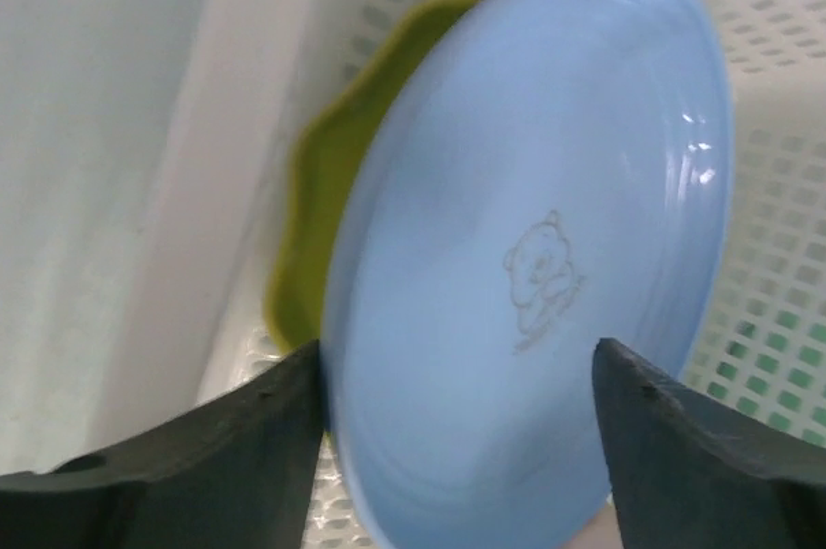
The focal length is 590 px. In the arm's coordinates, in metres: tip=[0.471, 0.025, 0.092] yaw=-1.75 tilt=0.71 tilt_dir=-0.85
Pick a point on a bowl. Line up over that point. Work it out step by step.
Bowl: at (313, 224)
Where the gripper would land: (437, 335)
Error right in the picture ≈ -0.020 m
Error up in the picture ≈ 0.024 m
Picture right, in the arm's axes = (cos(yaw), sin(yaw)) = (cos(-1.75), sin(-1.75)) = (-0.178, -0.984)
Picture up, in the arm's axes = (-sin(yaw), cos(yaw)) = (0.984, -0.178)
Move = error right × picture right + error up × picture up = -0.020 × (-0.178, -0.984) + 0.024 × (0.984, -0.178) = (0.027, 0.015) m
New position = tip + move = (0.471, 0.025) + (0.027, 0.015) = (0.498, 0.040) m
Length of the move = √(0.027² + 0.015²) = 0.031 m
Lined up before moving (within 0.02 m)? 0.031 ≥ 0.02, so no
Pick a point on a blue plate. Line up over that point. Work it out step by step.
Blue plate: at (525, 292)
Where the gripper would land: (437, 335)
Error right in the picture ≈ 0.035 m
Error up in the picture ≈ 0.003 m
Picture right, in the arm's axes = (cos(yaw), sin(yaw)) = (cos(-1.75), sin(-1.75)) = (-0.178, -0.984)
Picture up, in the arm's axes = (-sin(yaw), cos(yaw)) = (0.984, -0.178)
Move = error right × picture right + error up × picture up = 0.035 × (-0.178, -0.984) + 0.003 × (0.984, -0.178) = (-0.003, -0.035) m
New position = tip + move = (0.471, 0.025) + (-0.003, -0.035) = (0.468, -0.010) m
Length of the move = √((-0.003)² + (-0.035)²) = 0.035 m
Lined up before moving (within 0.02 m)? 0.035 ≥ 0.02, so no
